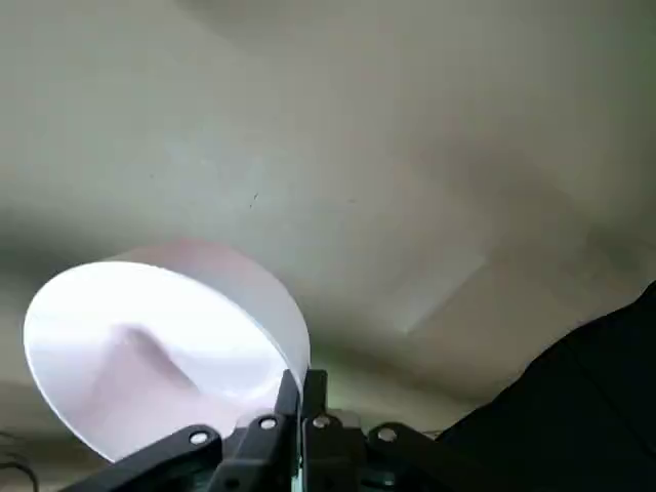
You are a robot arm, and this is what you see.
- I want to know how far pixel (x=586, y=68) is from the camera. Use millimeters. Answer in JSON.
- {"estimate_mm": 385}
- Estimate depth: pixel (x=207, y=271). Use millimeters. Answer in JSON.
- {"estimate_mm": 137}
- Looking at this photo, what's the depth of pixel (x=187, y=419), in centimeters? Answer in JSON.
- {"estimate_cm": 19.5}
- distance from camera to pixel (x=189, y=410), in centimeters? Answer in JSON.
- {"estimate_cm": 19.9}
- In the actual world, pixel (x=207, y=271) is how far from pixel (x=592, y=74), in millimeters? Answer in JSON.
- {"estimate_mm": 436}
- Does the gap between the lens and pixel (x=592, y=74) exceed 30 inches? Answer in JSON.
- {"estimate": false}
